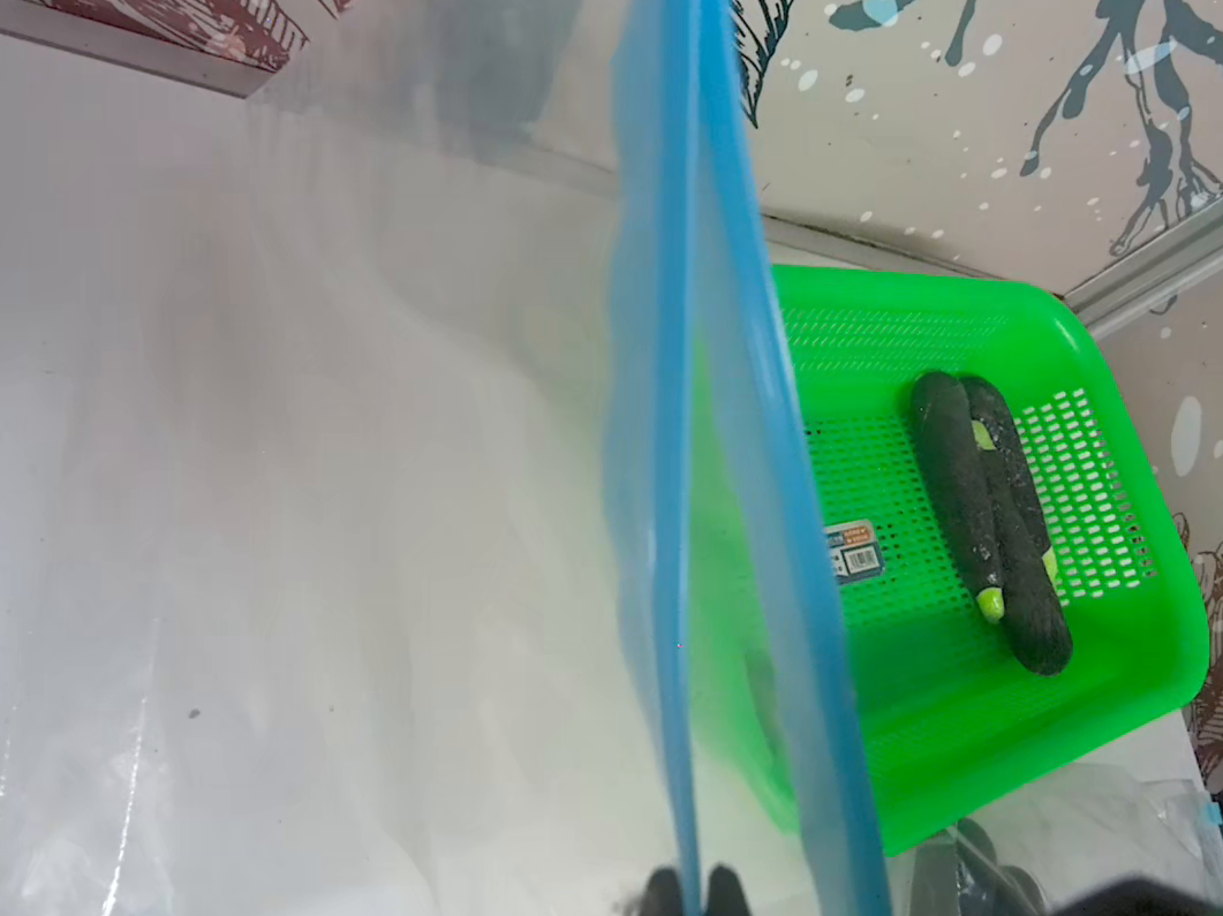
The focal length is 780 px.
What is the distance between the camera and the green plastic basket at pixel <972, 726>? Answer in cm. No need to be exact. ~45 cm
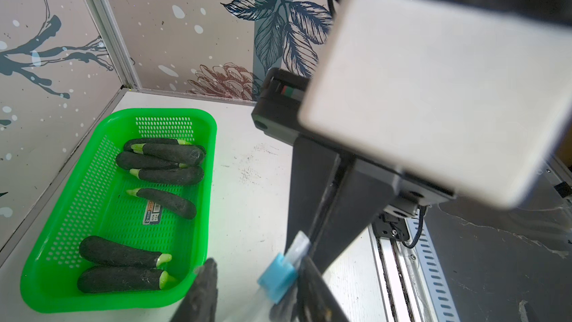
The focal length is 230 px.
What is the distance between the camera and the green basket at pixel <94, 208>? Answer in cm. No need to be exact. ~46 cm
